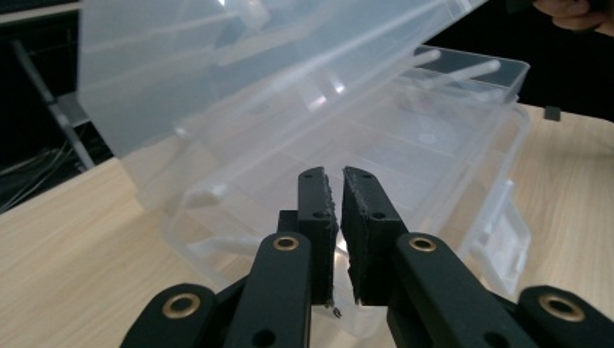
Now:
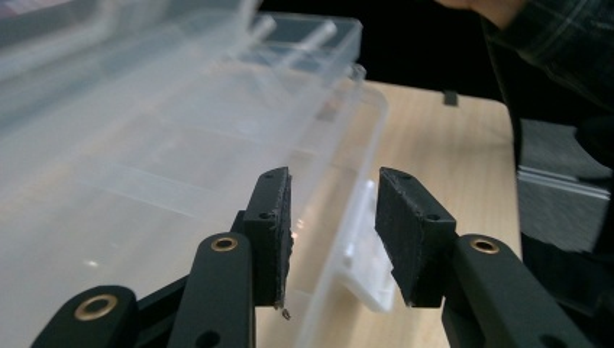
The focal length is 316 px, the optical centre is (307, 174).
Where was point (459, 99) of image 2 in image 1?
[562, 114]
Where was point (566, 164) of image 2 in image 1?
out of view
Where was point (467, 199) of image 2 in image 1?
[568, 201]
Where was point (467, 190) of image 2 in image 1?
[569, 194]
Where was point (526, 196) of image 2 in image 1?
out of view
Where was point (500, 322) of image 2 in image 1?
on the gripper
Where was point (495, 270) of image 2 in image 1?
on the gripper
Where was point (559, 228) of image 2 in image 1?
out of view
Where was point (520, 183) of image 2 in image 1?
out of view
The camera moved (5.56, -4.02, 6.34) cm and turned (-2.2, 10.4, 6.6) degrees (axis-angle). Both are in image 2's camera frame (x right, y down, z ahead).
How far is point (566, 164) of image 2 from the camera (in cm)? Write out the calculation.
Match in image 1: out of view, so can't triangulate
Estimated depth ≈ 133.9 cm
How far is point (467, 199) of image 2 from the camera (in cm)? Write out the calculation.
Match in image 1: (568, 201)
Lens distortion: small
With the camera's turn undone = (568, 201) rotated by (2.2, -10.4, -6.6) degrees = (484, 163)
Shift in y = 163 − 199 = -36 px
Pixels from centre = 163 − 174 = -11 px
Depth = (focal length × move down − pixels from centre × move ahead) ÷ shift = (316 × (-4.02) − (-11) × 6.34) ÷ (-36) = (-1270.32 − (-69.74)) ÷ (-36) = -1200.58 ÷ (-36) = 33.3 cm
